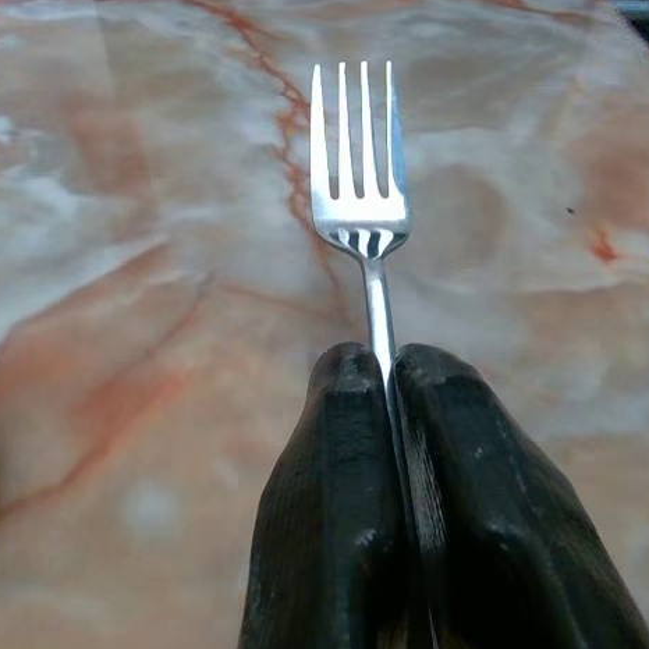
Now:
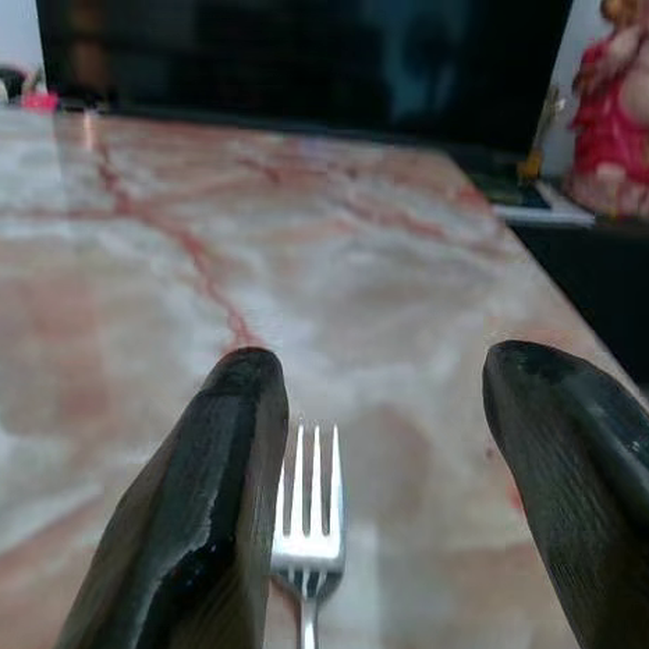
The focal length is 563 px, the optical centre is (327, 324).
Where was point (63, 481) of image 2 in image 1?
[129, 231]
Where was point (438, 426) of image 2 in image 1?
[513, 185]
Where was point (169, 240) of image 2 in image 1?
[213, 16]
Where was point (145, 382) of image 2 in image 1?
[201, 147]
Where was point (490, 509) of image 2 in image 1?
[569, 256]
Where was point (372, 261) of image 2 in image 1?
[439, 32]
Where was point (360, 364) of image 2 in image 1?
[427, 129]
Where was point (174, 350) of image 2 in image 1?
[228, 118]
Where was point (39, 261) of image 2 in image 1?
[79, 41]
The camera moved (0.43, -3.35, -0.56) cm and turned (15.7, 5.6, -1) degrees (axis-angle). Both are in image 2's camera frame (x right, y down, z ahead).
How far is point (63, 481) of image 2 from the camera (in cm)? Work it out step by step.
In image 1: (129, 231)
Lens distortion: small
With the camera's turn undone = (129, 231) rotated by (-15.7, -5.6, 1) degrees = (67, 382)
Disparity in y = 382 - 481 = -99 px
Pixels from centre = 382 - 324 = 58 px
Depth = (focal length * move down - pixels from centre * move ahead) / disparity = (563 * (-3.35) - 58 * (-0.56)) / (-99) = (-1886.05 - (-32.48)) / (-99) = -1853.57 / (-99) = 18.7 cm
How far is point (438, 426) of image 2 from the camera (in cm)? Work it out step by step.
In image 1: (513, 185)
Lens distortion: small
With the camera's turn undone = (513, 185) rotated by (-15.7, -5.6, 1) degrees = (450, 346)
Disparity in y = 346 - 426 = -80 px
Pixels from centre = 346 - 324 = 22 px
Depth = (focal length * move down - pixels from centre * move ahead) / disparity = (563 * (-3.35) - 22 * (-0.56)) / (-80) = (-1886.05 - (-12.32)) / (-80) = -1873.73 / (-80) = 23.4 cm
